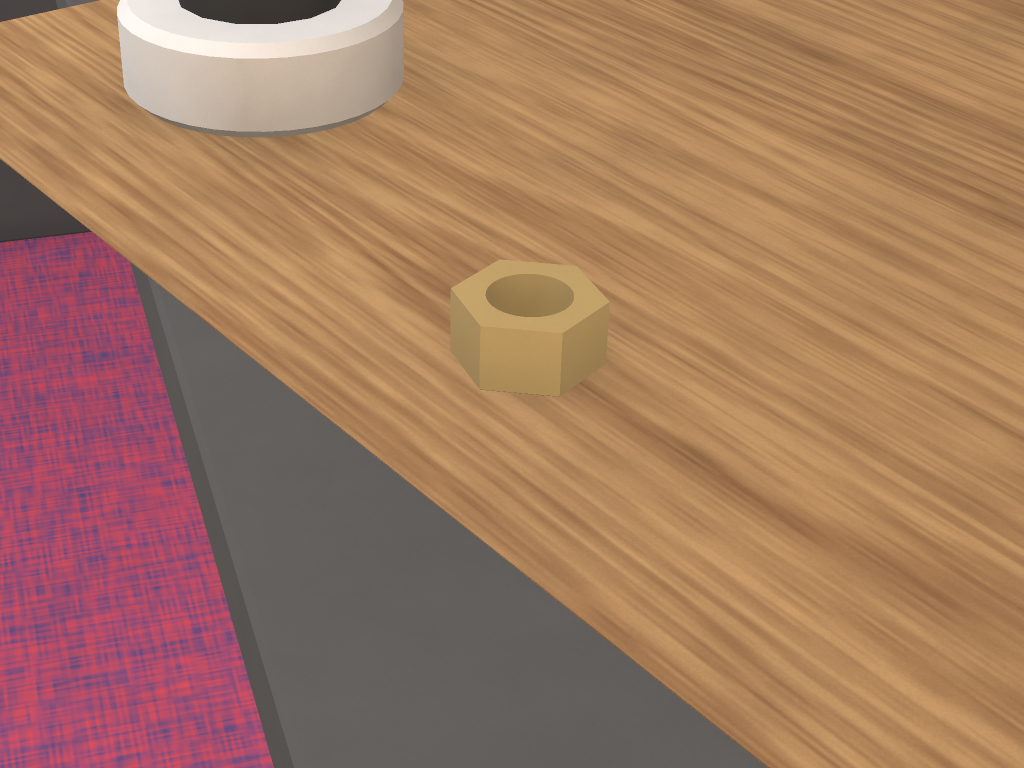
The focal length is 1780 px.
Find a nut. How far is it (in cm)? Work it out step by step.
Pixel: (529, 342)
Edges: (450, 321), (607, 334)
Size in the image = √((607 − 450)² + (334 − 321)²) = 158 px
Physical size ≈ 4.4 cm
Depth = focal length × physical size ÷ size in the image = 1780 × 4.4 ÷ 158 = 49.6 cm
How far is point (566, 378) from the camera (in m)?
0.49
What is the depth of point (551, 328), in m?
0.48
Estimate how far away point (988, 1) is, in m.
0.76
